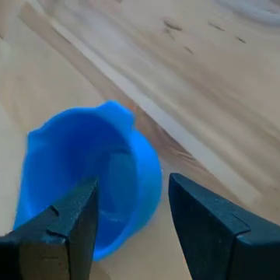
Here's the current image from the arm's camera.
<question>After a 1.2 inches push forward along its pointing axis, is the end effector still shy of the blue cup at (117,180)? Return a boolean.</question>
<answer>True</answer>
